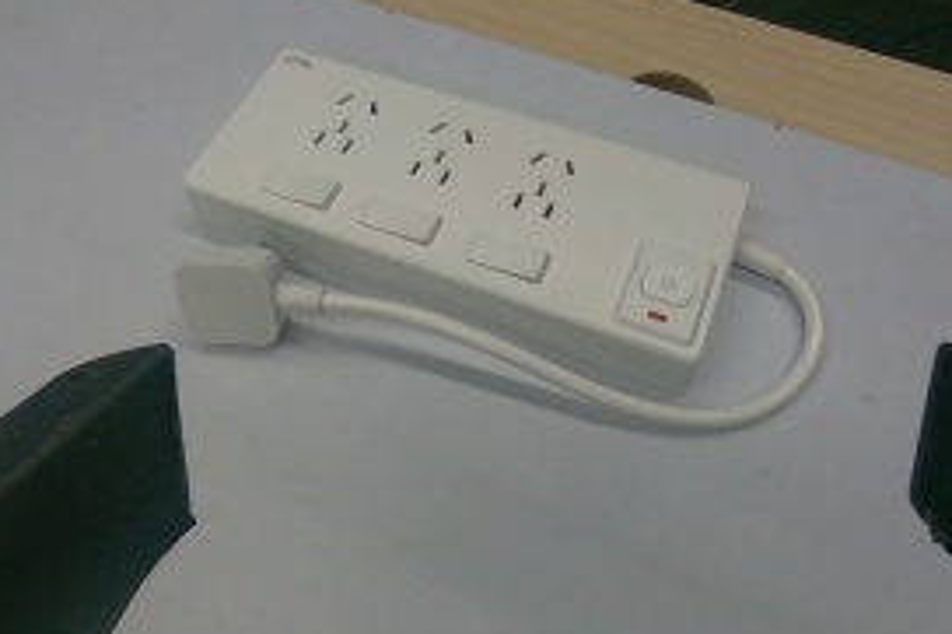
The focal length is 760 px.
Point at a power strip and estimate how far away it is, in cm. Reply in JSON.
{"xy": [470, 208], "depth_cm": 29.4}
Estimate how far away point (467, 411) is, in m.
0.278
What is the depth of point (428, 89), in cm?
32.6
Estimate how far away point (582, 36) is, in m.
0.410
